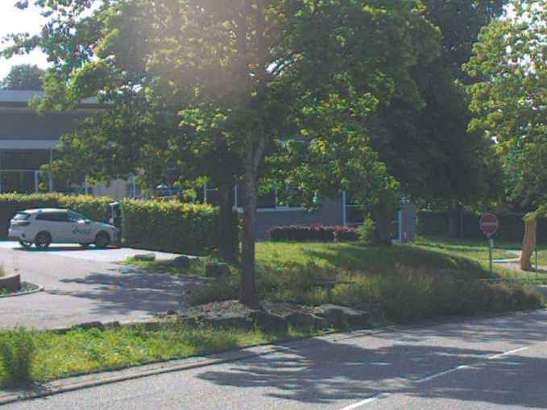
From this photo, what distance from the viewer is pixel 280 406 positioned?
568 inches

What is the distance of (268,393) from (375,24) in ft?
34.1

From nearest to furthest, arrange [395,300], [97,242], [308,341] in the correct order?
[308,341] → [395,300] → [97,242]

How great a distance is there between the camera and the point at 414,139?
183ft

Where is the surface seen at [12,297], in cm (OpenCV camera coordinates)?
(-672, 230, 3453)

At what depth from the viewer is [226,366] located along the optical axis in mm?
19194

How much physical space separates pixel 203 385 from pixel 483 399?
145 inches

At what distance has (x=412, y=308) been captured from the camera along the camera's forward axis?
30121 millimetres

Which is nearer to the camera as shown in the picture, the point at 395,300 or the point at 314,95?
the point at 314,95

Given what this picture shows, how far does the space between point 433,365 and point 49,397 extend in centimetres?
701

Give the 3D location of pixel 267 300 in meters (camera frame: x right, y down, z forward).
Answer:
(-0.12, 2.10, 30.26)

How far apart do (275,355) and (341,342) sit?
2.93 m

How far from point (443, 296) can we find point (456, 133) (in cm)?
2571

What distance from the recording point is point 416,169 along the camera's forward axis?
5539 centimetres

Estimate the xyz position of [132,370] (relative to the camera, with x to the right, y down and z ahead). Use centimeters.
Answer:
(-190, 215, 1786)

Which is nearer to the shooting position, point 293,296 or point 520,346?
point 520,346

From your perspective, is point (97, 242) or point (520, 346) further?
point (97, 242)

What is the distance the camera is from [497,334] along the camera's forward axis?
27.5m

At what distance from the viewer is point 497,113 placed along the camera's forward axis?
155ft

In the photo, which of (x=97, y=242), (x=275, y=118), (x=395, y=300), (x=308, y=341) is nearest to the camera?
(x=308, y=341)

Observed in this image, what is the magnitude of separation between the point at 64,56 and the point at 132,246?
17.1 metres

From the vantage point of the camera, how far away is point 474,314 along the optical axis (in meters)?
34.2

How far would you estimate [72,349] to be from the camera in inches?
753
